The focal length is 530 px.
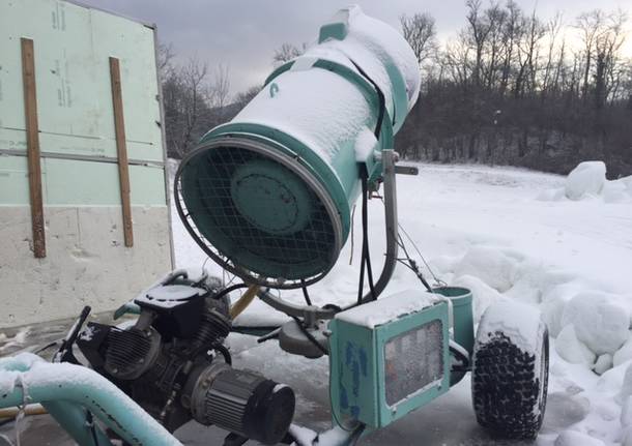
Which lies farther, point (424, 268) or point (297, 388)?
point (424, 268)

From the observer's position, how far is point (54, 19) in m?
5.19

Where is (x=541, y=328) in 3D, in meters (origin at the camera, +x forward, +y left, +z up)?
(2.80, -1.20, -0.56)

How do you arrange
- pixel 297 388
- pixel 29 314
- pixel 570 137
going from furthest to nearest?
pixel 570 137, pixel 29 314, pixel 297 388

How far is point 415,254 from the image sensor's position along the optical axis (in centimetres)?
735

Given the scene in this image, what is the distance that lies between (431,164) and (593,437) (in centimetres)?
3037

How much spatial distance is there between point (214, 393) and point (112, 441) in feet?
1.50

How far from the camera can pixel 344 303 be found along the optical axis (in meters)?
5.62

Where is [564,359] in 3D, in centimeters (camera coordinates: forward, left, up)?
(399, -188, -103)

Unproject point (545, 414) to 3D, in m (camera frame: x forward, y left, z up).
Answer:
(3.23, -1.41, -1.17)

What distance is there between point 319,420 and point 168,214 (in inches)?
148

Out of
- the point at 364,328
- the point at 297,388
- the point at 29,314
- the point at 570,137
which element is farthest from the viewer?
the point at 570,137

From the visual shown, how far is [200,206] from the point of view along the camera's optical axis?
8.98 ft

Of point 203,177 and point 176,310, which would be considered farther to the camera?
point 203,177

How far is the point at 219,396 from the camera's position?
203cm

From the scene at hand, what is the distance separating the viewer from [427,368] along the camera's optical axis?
231 cm

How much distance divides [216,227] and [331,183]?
0.86 m

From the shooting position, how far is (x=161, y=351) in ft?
7.03

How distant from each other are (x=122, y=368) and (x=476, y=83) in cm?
4115

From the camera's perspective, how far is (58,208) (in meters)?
5.28

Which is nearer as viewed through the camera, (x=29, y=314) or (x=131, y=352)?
(x=131, y=352)

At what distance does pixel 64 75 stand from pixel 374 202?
8515mm

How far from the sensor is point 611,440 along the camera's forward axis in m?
2.83
